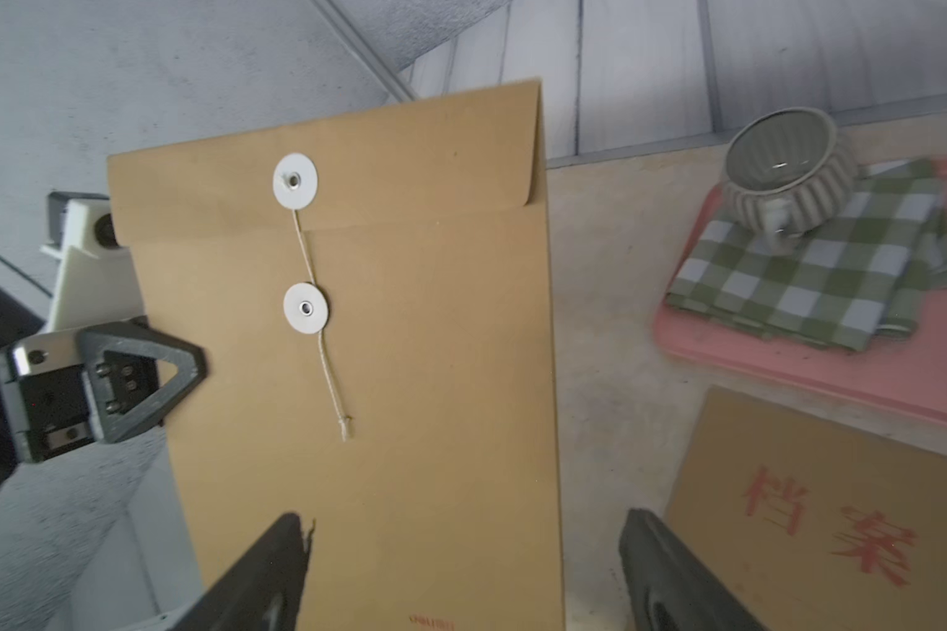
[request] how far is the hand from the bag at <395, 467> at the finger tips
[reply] It measures 5.1 inches.
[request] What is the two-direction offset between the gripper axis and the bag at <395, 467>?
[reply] You'd move 1.5 inches left and 3.4 inches down.
